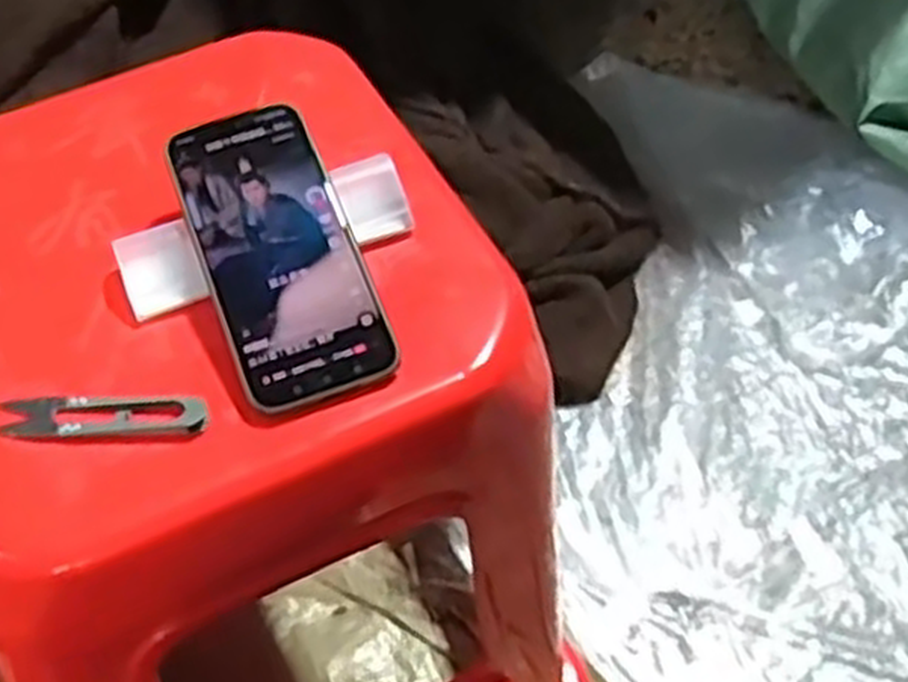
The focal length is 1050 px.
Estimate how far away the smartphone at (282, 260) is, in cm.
52.1
